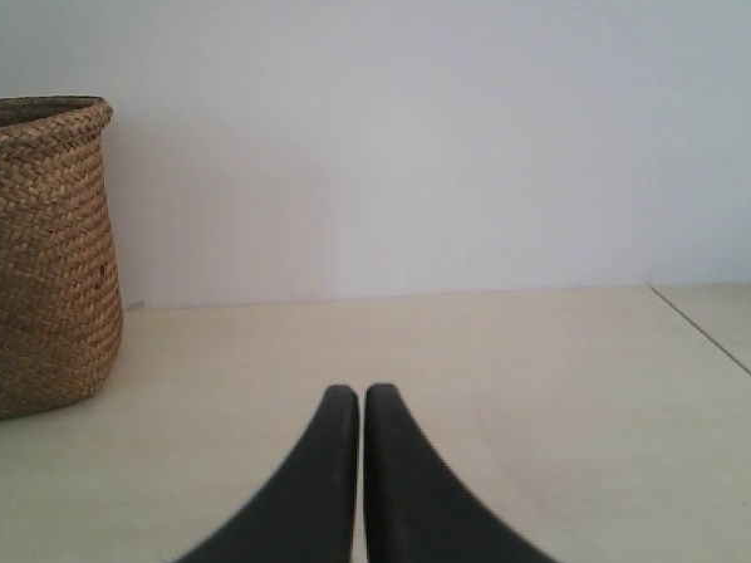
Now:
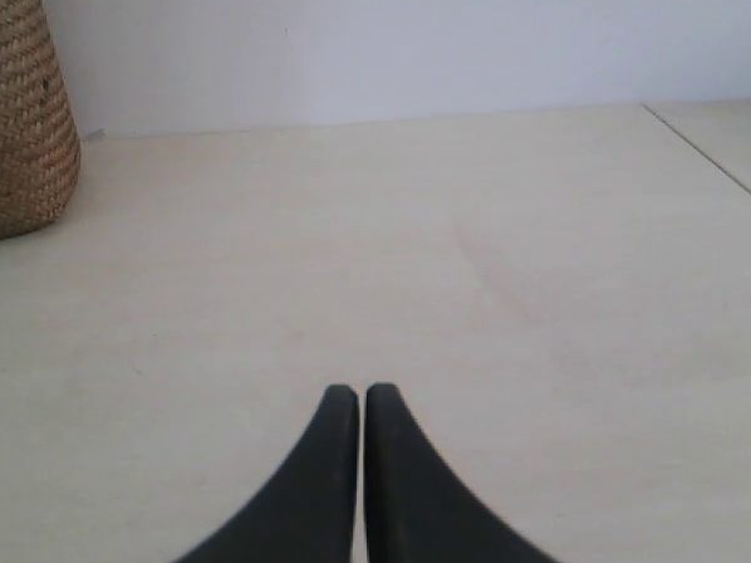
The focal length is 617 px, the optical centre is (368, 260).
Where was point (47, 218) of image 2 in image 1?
[87, 392]
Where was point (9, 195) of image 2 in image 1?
[56, 371]
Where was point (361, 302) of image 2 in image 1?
hidden
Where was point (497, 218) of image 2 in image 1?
[514, 398]
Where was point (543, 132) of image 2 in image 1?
[554, 310]
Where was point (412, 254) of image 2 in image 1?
[432, 435]
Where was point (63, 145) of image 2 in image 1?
[110, 322]
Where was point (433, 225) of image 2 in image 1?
[452, 405]
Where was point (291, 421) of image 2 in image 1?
out of view
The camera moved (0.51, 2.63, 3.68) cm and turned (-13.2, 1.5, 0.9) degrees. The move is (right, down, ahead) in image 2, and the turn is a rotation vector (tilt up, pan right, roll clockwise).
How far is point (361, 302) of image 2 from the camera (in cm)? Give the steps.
Match in image 1: hidden, so can't triangulate
Depth ≈ 42.0 cm
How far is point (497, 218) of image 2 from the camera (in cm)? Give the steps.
Match in image 1: (514, 398)
Lens distortion: small
Without the rotation = (514, 398) rotated by (13.2, -1.5, -0.9) degrees = (495, 251)
Shift in y = 251 − 218 = 33 px
Pixels from centre = 251 − 260 = -9 px
Depth = (focal length × move down − pixels from centre × move ahead) / shift = (617 × 2.63 − (-9) × 3.68) / 33 = (1622.71 − (-33.12)) / 33 = 1655.83 / 33 = 50.2 cm
